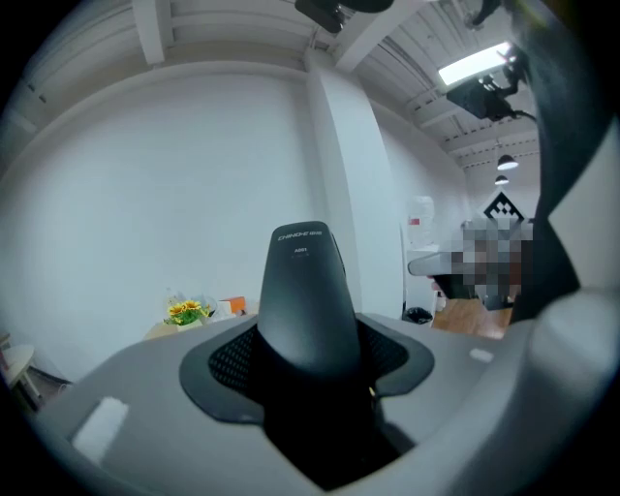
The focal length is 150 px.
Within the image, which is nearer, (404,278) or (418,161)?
(404,278)

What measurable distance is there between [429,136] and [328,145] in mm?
3159

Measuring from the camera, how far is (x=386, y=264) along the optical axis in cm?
107.0

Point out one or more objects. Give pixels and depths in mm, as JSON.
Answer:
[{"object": "handset", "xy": [307, 300], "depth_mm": 96}]

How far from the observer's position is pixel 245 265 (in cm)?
87.9

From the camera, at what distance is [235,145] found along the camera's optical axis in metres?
0.84

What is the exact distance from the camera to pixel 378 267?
1032 millimetres

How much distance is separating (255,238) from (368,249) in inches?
30.38

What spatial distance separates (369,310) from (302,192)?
102.2 cm

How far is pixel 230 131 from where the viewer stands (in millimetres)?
809

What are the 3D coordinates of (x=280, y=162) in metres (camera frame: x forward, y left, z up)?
(0.989, 0.229, 0.638)

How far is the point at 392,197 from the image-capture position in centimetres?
110.7

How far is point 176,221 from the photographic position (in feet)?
2.26

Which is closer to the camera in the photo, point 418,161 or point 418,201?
point 418,201

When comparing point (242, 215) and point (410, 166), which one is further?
point (410, 166)

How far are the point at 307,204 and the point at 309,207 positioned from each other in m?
0.03

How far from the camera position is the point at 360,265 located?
959 millimetres

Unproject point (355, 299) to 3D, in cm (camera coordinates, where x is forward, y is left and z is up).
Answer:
(104.4, -33.1, -39.6)
